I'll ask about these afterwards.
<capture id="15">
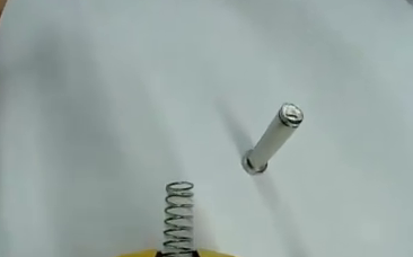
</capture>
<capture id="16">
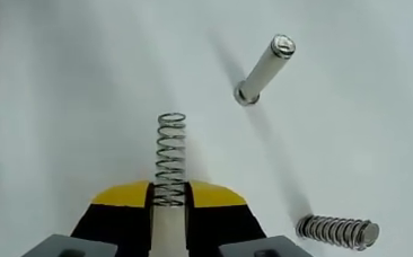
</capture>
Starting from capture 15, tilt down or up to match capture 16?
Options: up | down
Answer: down
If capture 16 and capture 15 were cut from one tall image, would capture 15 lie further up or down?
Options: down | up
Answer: up
